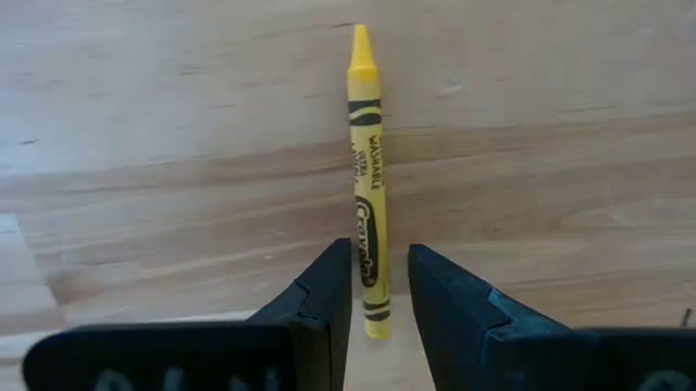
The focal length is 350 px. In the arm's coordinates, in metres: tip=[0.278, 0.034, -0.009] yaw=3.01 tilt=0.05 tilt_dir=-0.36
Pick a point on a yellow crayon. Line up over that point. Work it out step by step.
Yellow crayon: pixel (368, 186)
Going straight down, the gripper lands at: (387, 256)
Gap right in the picture ≈ -0.006 m
Gap up in the picture ≈ 0.023 m
Picture right, in the arm's axes = (cos(yaw), sin(yaw)) = (cos(3.01), sin(3.01)) = (-0.991, 0.131)
Picture up, in the arm's axes = (-sin(yaw), cos(yaw)) = (-0.131, -0.991)
Move = gap right × picture right + gap up × picture up = -0.006 × (-0.991, 0.131) + 0.023 × (-0.131, -0.991) = (0.003, -0.024) m
Target = tip + move = (0.278, 0.034) + (0.003, -0.024) = (0.281, 0.010) m
Distance to move = √(0.003² + (-0.024)²) = 0.024 m
Lined up to begin with (within 0.02 m)? 0.024 ≥ 0.02, so no
